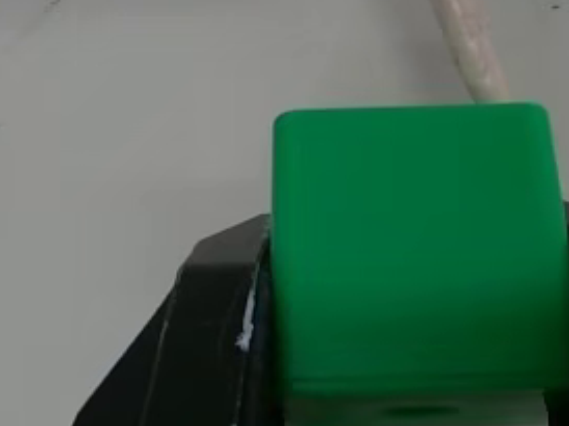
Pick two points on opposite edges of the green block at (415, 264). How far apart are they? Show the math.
Physical span ≈ 2.7 cm
Edge pixels: (272, 270), (567, 258)
Apparent span = √((567 − 272)² + (270 − 258)²) = 295 px
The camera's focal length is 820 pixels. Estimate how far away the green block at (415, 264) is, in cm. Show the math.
Distance from the camera = focal length × physical span / apparent span = 820 × 2.7 / 295 = 7.5 cm
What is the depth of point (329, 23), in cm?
11.9
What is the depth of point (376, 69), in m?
0.115
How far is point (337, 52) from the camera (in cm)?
11.6
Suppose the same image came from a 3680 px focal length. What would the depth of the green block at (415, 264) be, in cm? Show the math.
Distance from the camera = focal length × physical span / apparent span = 3680 × 2.7 / 295 = 33.7 cm
